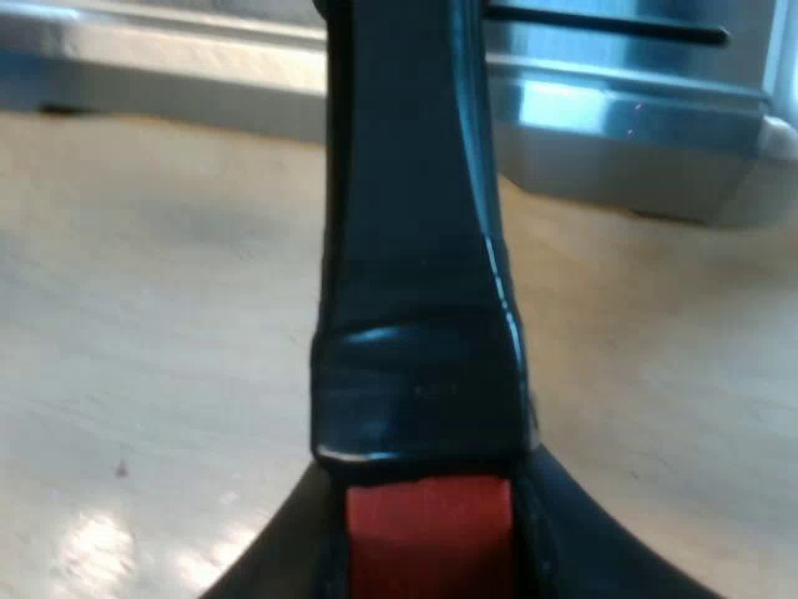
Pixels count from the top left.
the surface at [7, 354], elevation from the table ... 0 inches
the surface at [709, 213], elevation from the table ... 1 inch
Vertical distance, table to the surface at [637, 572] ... 7 inches
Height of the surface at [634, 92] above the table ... 2 inches
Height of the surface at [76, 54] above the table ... 2 inches
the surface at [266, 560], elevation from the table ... 7 inches
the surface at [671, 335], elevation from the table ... 0 inches
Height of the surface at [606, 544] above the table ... 7 inches
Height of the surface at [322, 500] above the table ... 6 inches
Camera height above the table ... 10 inches
